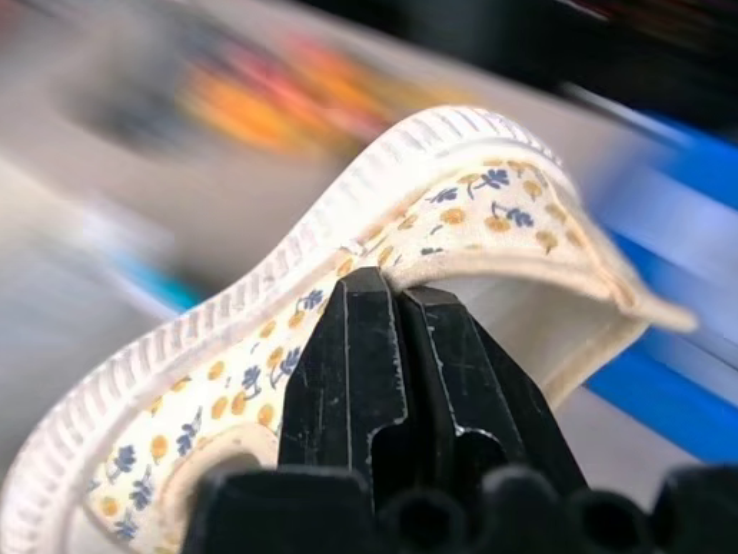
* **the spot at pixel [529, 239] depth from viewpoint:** 10 centimetres
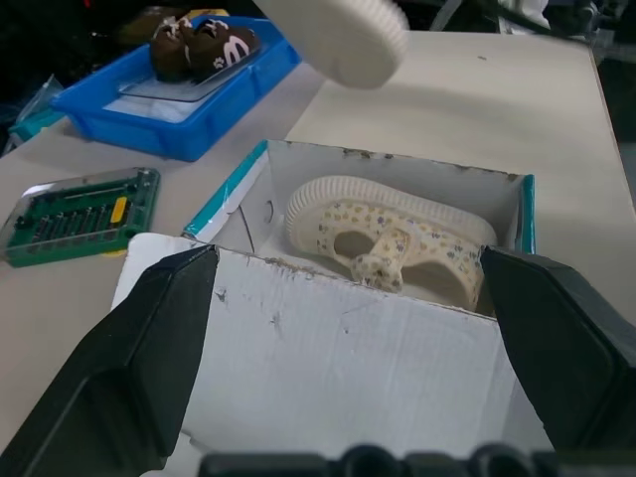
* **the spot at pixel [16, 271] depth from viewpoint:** 37 centimetres
